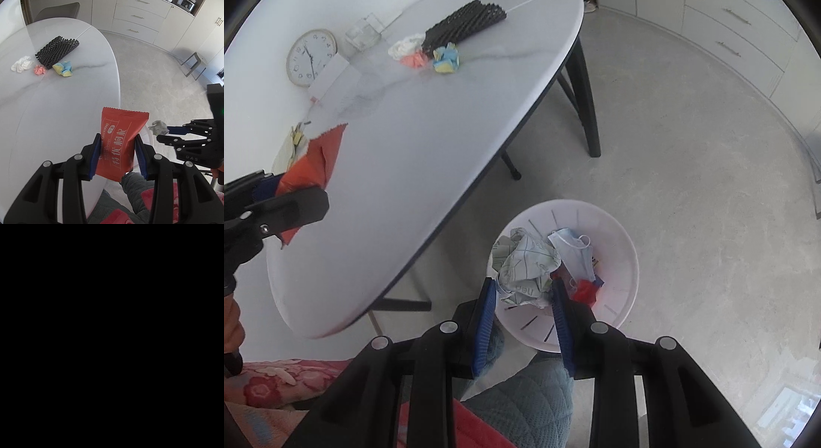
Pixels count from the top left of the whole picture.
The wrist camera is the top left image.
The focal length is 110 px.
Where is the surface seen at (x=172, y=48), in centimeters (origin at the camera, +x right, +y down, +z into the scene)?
(108.7, -115.9, 144.5)

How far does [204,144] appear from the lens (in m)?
0.112

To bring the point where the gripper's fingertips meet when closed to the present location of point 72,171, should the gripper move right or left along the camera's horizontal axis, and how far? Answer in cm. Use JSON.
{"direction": "left", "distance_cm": 3.5}

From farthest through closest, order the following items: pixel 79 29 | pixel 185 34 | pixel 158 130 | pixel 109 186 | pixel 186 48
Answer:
pixel 186 48 → pixel 185 34 → pixel 109 186 → pixel 79 29 → pixel 158 130

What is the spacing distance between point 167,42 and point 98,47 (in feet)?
5.855

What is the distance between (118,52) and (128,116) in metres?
1.538

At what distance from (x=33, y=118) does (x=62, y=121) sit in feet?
0.271

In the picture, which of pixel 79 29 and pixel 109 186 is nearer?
pixel 79 29

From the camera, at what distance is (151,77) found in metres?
1.277

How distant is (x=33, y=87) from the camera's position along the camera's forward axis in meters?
0.233

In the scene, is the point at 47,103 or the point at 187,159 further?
the point at 47,103

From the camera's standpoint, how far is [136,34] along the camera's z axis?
57.54 inches

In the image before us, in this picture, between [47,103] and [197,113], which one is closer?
[47,103]

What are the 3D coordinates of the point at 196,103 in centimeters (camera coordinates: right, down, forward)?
(130.8, -14.0, 127.1)

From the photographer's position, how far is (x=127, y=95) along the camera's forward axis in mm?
1129

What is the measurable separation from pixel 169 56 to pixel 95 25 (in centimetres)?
148.9

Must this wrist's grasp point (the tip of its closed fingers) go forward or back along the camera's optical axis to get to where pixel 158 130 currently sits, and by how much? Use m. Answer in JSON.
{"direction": "forward", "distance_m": 0.078}

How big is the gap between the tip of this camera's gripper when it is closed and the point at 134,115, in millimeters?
39

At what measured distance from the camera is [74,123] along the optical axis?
0.217m

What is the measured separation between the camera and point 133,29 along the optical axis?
4.541 ft

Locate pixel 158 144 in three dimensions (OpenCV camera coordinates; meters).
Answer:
(0.481, 0.336, 0.984)

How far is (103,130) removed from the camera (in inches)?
4.61

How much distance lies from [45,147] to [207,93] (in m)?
2.424

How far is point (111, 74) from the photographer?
0.894ft

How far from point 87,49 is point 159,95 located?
1107 millimetres

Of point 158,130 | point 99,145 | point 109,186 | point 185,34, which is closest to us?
point 99,145

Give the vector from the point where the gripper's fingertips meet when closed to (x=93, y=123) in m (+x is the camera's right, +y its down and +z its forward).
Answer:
(-0.046, -0.010, 0.091)
